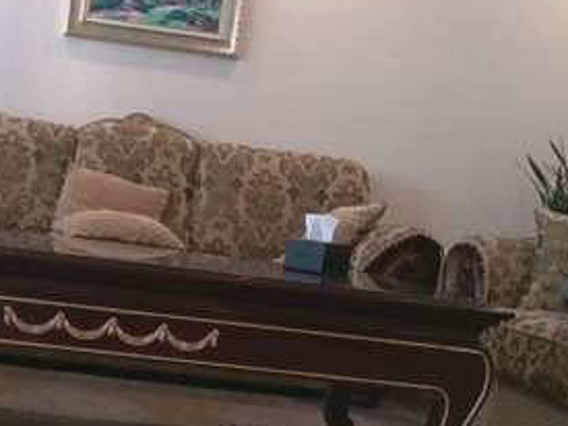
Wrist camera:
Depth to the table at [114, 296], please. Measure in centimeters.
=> 165.8 centimeters
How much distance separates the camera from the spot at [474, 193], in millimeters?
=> 4104 millimeters
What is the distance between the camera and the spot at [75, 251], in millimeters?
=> 1765 millimeters
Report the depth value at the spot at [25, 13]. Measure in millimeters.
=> 3665 millimeters
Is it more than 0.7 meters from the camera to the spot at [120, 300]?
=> Yes
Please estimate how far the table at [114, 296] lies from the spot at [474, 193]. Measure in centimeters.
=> 275.3 centimeters
